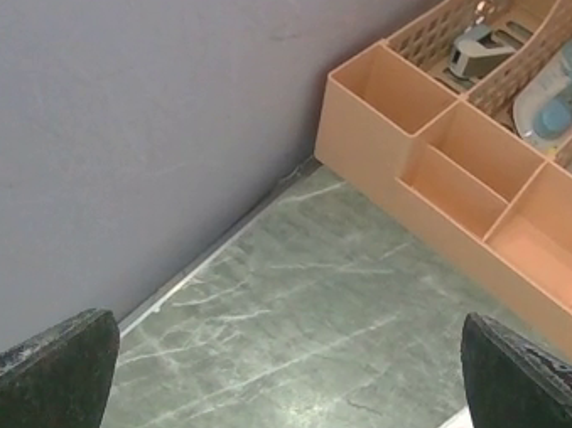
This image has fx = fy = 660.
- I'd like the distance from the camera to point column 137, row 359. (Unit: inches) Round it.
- 17 inches
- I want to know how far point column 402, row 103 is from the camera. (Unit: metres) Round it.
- 0.53 metres
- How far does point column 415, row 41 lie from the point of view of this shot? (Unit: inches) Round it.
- 23 inches
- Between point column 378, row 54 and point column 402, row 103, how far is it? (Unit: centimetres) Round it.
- 4 centimetres
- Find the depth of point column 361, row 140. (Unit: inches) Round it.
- 20 inches
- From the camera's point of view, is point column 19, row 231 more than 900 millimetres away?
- nope
